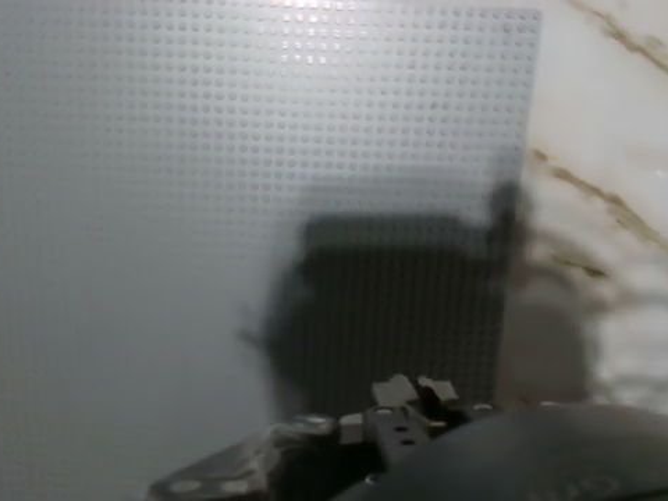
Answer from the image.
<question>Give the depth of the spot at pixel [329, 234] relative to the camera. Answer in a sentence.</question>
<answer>The camera sees the spot at pixel [329, 234] at a depth of 416 mm.</answer>
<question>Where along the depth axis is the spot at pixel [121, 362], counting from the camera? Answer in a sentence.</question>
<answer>The depth at the spot at pixel [121, 362] is 430 mm.</answer>
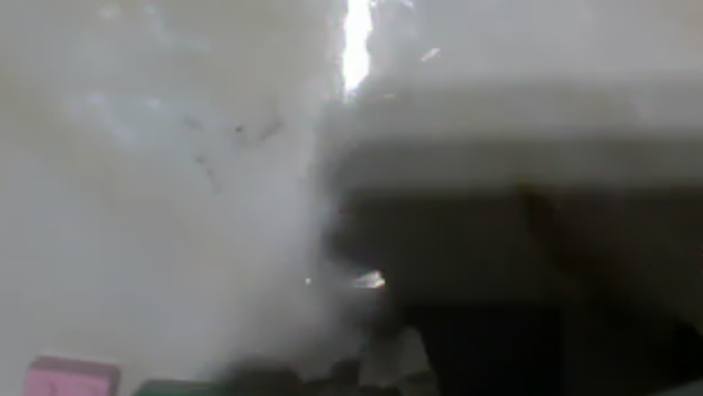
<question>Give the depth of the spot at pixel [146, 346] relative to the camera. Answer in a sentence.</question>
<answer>The camera sees the spot at pixel [146, 346] at a depth of 213 mm.</answer>
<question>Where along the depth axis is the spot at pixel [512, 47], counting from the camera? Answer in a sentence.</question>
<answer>The depth at the spot at pixel [512, 47] is 208 mm.</answer>
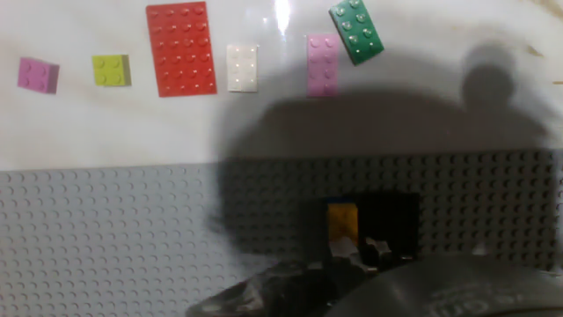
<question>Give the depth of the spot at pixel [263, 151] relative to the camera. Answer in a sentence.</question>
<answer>The camera sees the spot at pixel [263, 151] at a depth of 232 mm.</answer>
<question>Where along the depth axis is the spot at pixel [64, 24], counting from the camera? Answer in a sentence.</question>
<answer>The depth at the spot at pixel [64, 24] is 216 mm.</answer>
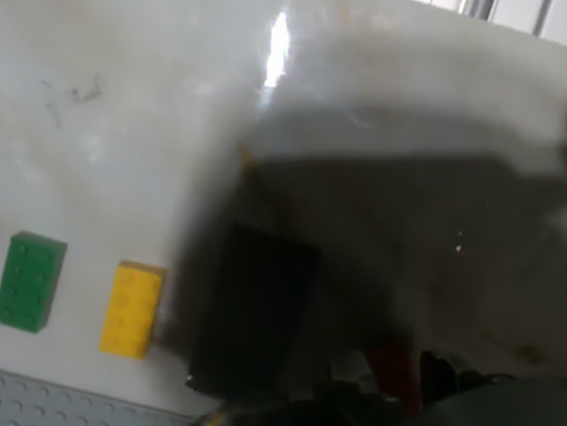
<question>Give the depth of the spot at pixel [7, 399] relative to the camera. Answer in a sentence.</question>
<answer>The camera sees the spot at pixel [7, 399] at a depth of 224 mm.</answer>
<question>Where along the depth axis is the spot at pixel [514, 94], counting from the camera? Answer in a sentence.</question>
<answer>The depth at the spot at pixel [514, 94] is 212 mm.</answer>
